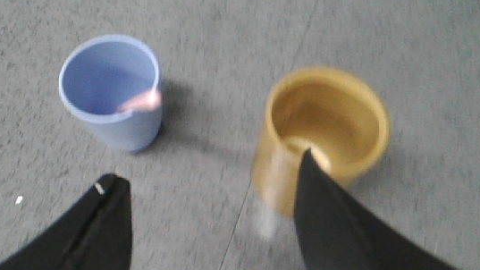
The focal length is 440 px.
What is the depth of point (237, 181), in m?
0.410
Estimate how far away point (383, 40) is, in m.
0.487
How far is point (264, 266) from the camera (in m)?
0.374
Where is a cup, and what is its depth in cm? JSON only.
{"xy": [323, 110], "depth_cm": 35.5}
